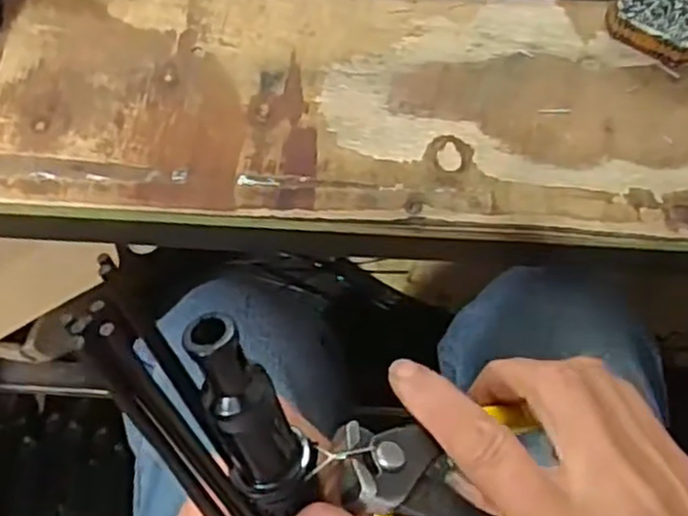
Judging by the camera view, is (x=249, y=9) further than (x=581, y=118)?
Yes

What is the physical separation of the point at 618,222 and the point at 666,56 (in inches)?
4.28

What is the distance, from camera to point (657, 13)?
41.4 centimetres

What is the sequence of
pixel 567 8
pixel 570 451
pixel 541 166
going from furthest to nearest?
pixel 567 8
pixel 541 166
pixel 570 451

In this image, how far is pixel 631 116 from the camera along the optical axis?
15.86 inches

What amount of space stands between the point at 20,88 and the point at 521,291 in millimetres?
321

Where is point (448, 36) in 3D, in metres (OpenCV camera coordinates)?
(0.064, -0.133, 0.429)

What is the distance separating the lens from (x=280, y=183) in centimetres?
39.8

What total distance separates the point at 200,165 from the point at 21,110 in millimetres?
110

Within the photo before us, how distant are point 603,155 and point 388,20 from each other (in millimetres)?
152

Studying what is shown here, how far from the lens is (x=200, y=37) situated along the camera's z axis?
439mm

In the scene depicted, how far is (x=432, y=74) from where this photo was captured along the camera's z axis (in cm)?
42.0

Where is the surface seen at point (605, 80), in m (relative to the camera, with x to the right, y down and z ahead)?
(0.155, -0.105, 0.415)

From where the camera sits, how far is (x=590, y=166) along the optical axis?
1.281 ft

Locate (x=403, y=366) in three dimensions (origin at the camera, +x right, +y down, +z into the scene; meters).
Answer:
(0.022, 0.039, 0.265)

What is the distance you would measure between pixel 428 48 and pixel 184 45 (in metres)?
0.14

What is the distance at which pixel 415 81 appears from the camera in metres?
0.42

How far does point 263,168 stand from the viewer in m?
0.40

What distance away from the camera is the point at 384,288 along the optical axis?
1189mm

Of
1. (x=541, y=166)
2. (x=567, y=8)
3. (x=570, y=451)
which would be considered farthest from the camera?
(x=567, y=8)

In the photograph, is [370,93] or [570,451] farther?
[370,93]

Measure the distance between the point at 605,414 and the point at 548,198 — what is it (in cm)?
16.8
